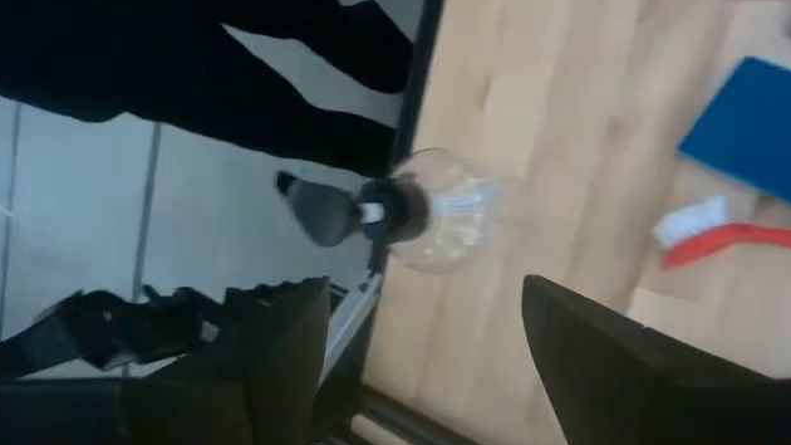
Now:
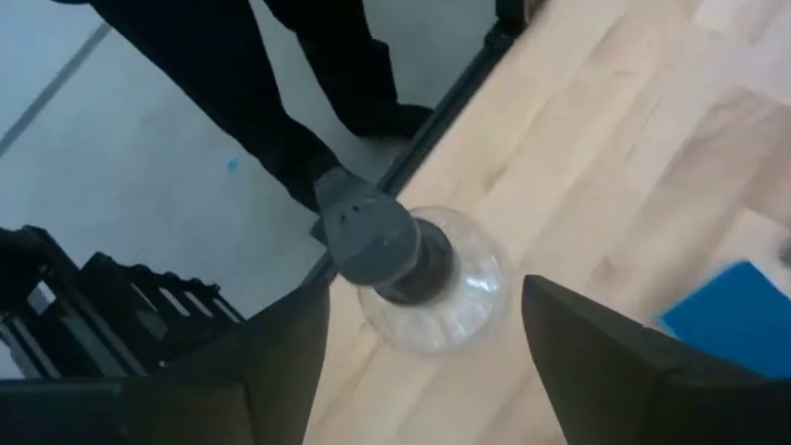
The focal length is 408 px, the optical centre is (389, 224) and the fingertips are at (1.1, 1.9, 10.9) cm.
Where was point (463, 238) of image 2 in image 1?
[447, 171]
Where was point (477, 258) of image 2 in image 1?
[453, 185]
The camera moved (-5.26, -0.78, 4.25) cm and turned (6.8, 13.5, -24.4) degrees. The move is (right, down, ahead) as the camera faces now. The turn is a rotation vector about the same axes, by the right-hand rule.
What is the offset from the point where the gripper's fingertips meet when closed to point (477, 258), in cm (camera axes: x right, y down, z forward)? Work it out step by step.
Same point in image 1: (453, 185)
Lens distortion: small
With the camera's turn undone = (453, 185) rotated by (-6.8, -13.5, 24.4) degrees = (359, 242)
Parallax in x = 359 - 477 = -118 px
Pixels from centre = 359 - 389 = -30 px
Depth = (focal length * move right - pixels from centre * move ahead) / parallax = (408 * (-5.26) - (-30) * 4.25) / (-118) = (-2146.08 - (-127.5)) / (-118) = -2018.58 / (-118) = 17.1 cm
Right of the camera = (x - centre x) * depth / focal length = (477 - 389) * 17.1 / 408 = 3.7 cm
Down from the camera = (y - centre y) * depth / focal length = (258 - 224) * 17.1 / 408 = 1.4 cm
Offset = (right, down, depth) - fingertips = (3.7, 1.4, 17.1) - (1.1, 1.9, 10.9) = (2.6, -0.5, 6.2) cm
If I closed now, would that point be between the fingertips? no
